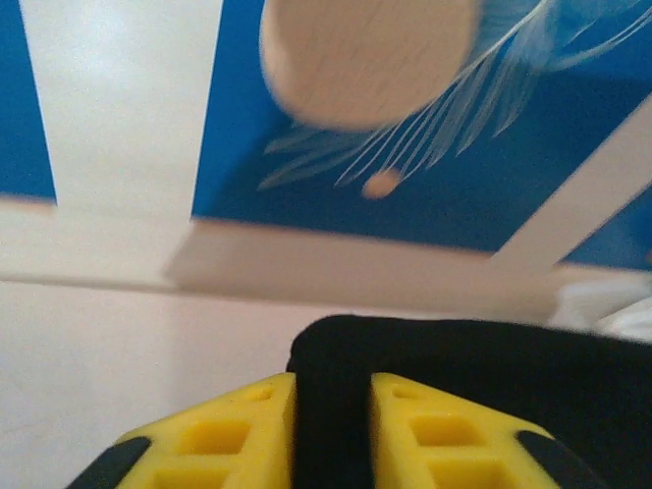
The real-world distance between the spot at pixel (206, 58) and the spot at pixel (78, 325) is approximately 32.2 cm.
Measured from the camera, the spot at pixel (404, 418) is 6.9 cm away.
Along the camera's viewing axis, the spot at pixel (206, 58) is 30.4 cm out.
